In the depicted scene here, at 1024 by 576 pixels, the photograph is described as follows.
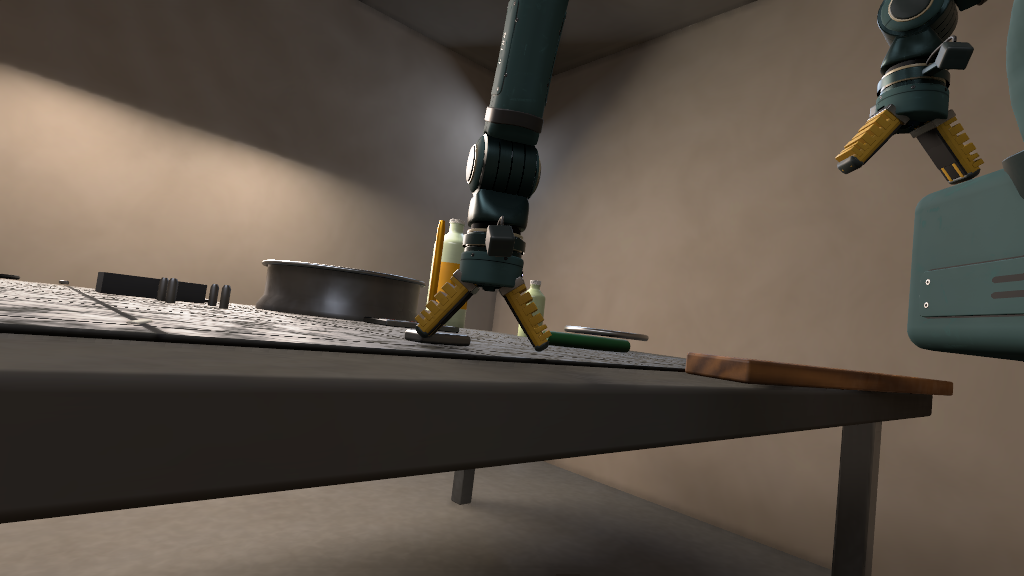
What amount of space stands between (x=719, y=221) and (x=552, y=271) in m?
1.154

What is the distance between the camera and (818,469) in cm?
222.7

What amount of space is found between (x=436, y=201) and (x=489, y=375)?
3228 mm

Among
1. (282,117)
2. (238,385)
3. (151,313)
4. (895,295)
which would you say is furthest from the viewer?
(282,117)

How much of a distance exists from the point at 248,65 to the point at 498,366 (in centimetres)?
288.2

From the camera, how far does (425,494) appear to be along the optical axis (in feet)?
8.092

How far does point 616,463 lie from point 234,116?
271.7cm

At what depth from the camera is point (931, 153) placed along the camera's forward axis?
0.640 meters

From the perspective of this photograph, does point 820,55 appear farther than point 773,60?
No

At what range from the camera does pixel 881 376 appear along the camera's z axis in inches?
37.87

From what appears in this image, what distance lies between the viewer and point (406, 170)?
337.8 centimetres

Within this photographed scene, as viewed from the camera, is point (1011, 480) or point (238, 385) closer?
point (238, 385)

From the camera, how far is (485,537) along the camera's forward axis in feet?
6.745

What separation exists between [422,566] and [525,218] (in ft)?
5.157

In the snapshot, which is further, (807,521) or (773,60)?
(773,60)

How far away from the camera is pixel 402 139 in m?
3.352

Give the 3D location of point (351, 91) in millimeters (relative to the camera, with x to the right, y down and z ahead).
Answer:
(-937, -1147, 3120)

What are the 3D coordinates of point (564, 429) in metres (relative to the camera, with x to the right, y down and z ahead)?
(0.041, 0.109, 0.414)

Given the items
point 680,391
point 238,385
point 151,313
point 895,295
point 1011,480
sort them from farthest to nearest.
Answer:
point 895,295 → point 1011,480 → point 151,313 → point 680,391 → point 238,385

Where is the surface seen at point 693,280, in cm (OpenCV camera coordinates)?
(93.8, -3.9, 276.2)

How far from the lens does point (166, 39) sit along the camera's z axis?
2505 mm

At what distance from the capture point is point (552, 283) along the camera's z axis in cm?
350.3

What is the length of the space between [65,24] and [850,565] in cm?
338.1
